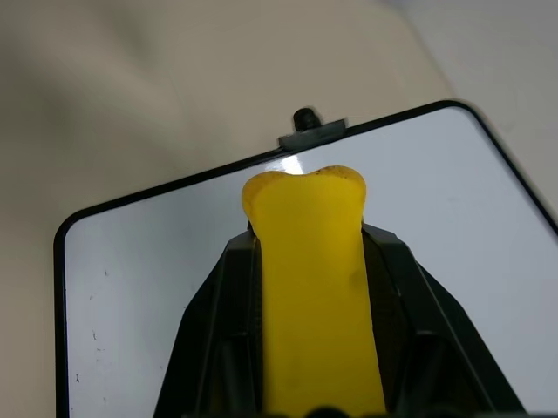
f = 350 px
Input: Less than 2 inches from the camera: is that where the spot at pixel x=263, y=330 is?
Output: Nope
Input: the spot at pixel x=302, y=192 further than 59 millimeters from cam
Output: Yep
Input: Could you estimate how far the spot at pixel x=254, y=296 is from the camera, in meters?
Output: ~0.074 meters
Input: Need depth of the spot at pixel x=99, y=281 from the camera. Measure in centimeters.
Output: ~12.6 centimeters
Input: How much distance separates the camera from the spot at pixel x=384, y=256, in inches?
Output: ~3.1 inches
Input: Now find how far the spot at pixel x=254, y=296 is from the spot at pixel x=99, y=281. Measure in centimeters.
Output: ~8.0 centimeters
